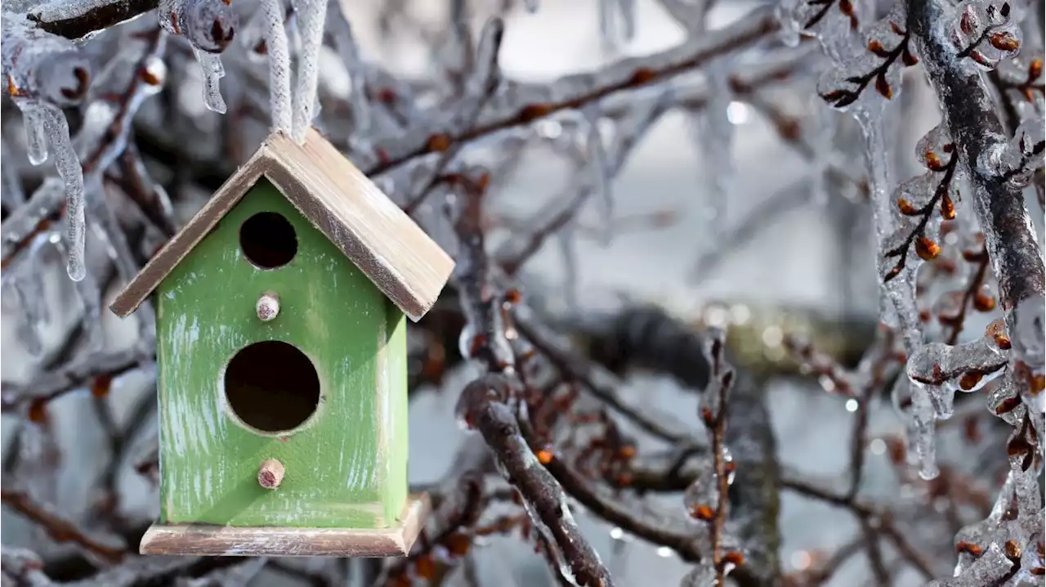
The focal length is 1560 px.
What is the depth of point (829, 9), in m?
0.378
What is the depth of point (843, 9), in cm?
37.4
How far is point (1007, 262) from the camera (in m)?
0.319
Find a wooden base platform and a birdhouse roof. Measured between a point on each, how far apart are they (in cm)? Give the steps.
Wooden base platform: at (288, 538), depth ≈ 36.9 cm
Birdhouse roof: at (329, 213), depth ≈ 35.8 cm
Gap in the image plane ≈ 7.7 cm
Depth gap = 36.9 − 35.8 = 1.1 cm
Distance = √(gap in the image plane² + depth gap²) = √(7.7² + 1.1²) = 7.8 cm
